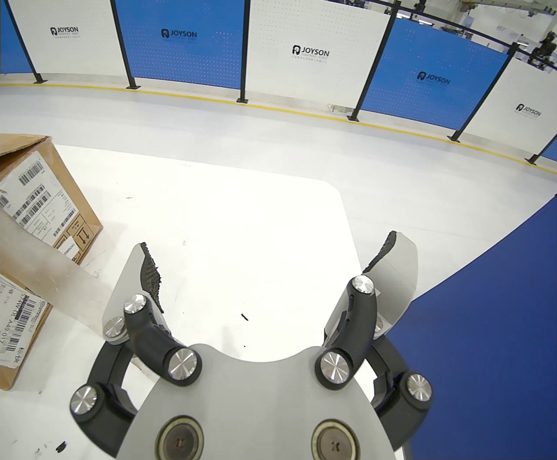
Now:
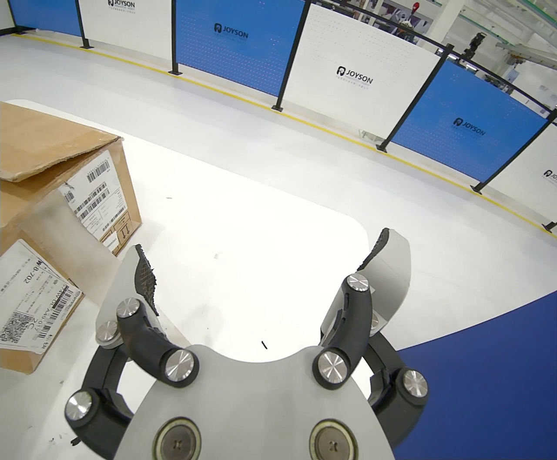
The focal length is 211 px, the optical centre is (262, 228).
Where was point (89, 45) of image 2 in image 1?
[43, 79]
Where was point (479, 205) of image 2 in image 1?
[460, 153]
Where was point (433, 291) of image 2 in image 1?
[430, 244]
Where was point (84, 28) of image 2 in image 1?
[33, 63]
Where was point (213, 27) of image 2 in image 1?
[160, 33]
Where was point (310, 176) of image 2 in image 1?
[288, 160]
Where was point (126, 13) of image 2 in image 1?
[72, 39]
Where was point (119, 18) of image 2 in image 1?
[65, 45]
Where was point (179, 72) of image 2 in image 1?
[137, 86]
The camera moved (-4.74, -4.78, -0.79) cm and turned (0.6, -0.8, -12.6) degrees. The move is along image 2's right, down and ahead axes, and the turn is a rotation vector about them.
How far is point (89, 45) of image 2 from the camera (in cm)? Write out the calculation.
Match in image 1: (43, 79)
Lens distortion: too large to triangulate
Estimated depth ≈ 260.0 cm
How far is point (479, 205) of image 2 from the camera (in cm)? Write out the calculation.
Match in image 1: (460, 153)
Lens distortion: too large to triangulate
Estimated depth ≈ 228.4 cm
